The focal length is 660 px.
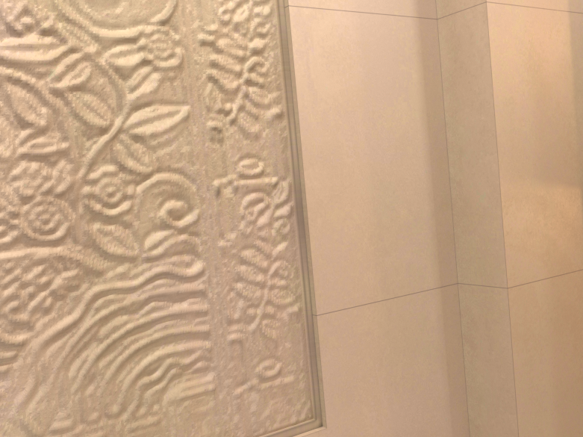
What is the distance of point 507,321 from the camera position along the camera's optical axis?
1.49 m

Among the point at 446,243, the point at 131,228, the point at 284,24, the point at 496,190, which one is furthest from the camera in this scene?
the point at 446,243

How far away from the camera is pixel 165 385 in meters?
1.23

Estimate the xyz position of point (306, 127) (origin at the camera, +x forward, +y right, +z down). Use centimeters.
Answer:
(137, 3, -19)

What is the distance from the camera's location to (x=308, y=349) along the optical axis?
4.58 feet

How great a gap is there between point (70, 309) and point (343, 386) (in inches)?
23.5

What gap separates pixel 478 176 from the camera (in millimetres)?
1521

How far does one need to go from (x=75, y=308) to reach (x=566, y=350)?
115 cm

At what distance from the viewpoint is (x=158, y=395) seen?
1.22 meters

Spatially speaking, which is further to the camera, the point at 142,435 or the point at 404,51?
the point at 404,51

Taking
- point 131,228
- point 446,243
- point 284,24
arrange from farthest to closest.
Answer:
point 446,243 → point 284,24 → point 131,228

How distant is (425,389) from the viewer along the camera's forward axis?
5.08ft

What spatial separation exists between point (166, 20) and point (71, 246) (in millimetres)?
446

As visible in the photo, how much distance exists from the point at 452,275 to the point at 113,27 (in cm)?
95

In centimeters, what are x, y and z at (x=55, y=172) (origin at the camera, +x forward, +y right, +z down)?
(113, -40, -8)

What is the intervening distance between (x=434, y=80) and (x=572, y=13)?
40 centimetres

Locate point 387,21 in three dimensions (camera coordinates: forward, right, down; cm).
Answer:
(149, 22, -45)

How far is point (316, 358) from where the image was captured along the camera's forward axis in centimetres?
140

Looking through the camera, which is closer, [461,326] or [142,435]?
[142,435]

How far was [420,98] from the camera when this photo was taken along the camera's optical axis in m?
1.55

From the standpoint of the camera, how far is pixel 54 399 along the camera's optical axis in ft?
3.70

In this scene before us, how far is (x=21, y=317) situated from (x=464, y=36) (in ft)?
3.62

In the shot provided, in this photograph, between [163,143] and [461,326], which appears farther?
[461,326]
